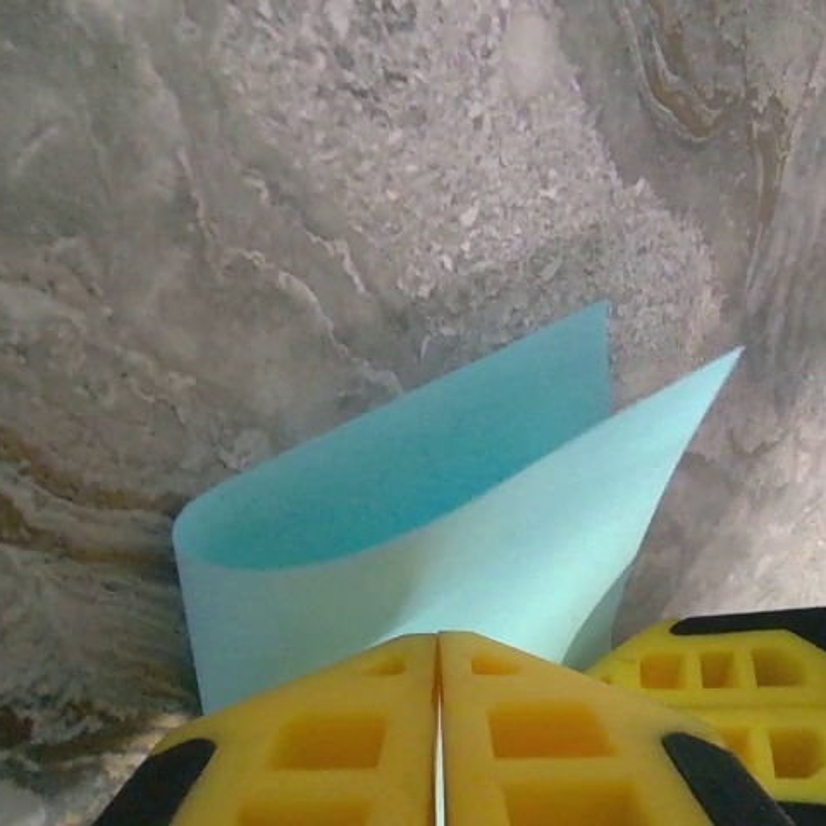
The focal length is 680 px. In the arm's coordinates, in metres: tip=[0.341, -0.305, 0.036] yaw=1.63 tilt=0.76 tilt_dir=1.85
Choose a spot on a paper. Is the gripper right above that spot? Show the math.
Paper: at (456, 480)
Going straight down, the gripper lands at: (349, 608)
Error right in the image ≈ 0.022 m
Error up in the image ≈ 0.017 m
Image right, in the arm's axes = (cos(yaw), sin(yaw)) = (cos(1.63), sin(1.63)) = (-0.059, 0.998)
Image up, in the arm's axes = (-sin(yaw), cos(yaw)) = (-0.998, -0.059)
Move = error right × image right + error up × image up = 0.022 × (-0.059, 0.998) + 0.017 × (-0.998, -0.059) = (-0.018, 0.021) m
New position = tip + move = (0.341, -0.305) + (-0.018, 0.021) = (0.323, -0.284) m
Length of the move = √((-0.018)² + 0.021²) = 0.028 m
Lined up (within 0.02 m)? 0.028 ≥ 0.02, so no
